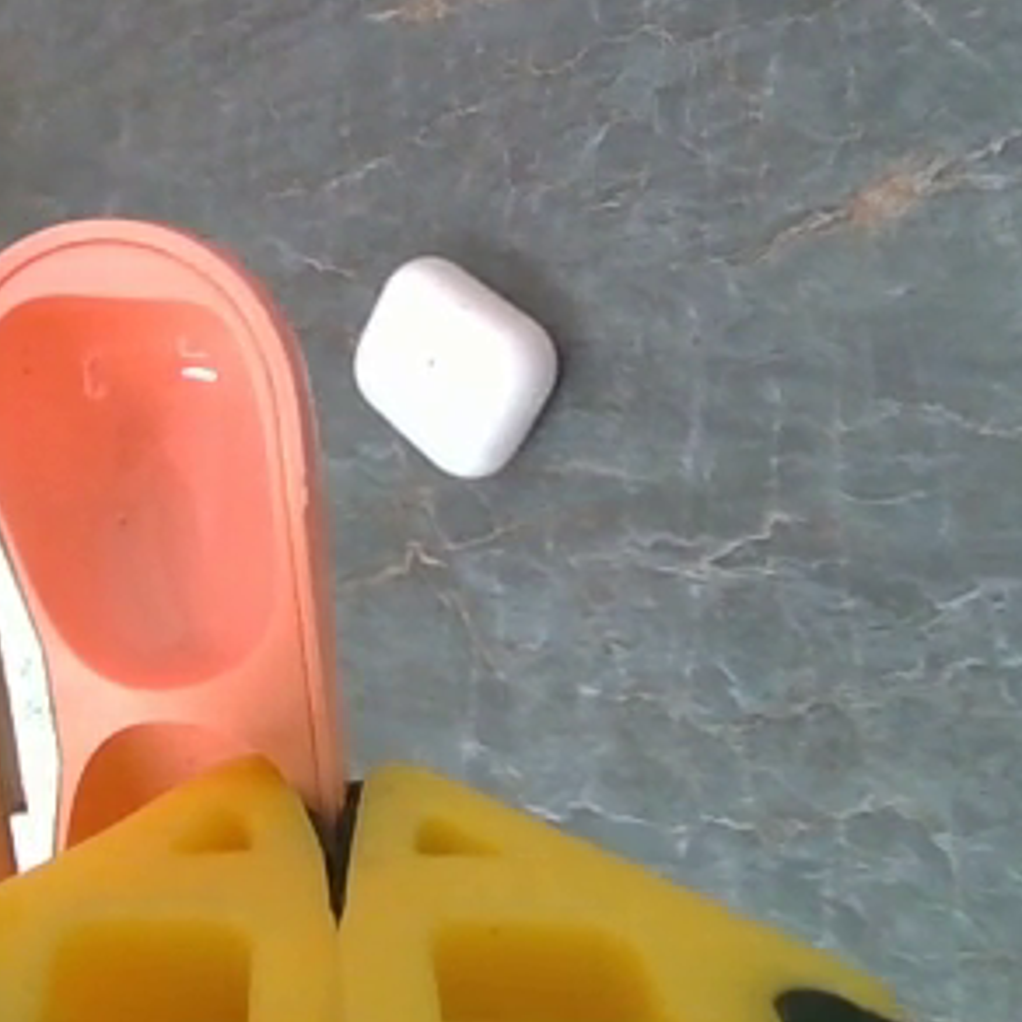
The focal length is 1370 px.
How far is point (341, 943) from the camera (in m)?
0.067
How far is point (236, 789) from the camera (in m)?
0.084
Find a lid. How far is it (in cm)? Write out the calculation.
Position in the image: (120, 386)
Edges: (110, 223), (163, 787)
Size in pixels = √((163 − 110)² + (787 − 223)²) = 566 px
Real size ≈ 3.5 cm
Distance from the camera = focal length × real size ÷ size in pixels = 1370 × 3.5 ÷ 566 = 8.5 cm
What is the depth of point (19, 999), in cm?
6.3
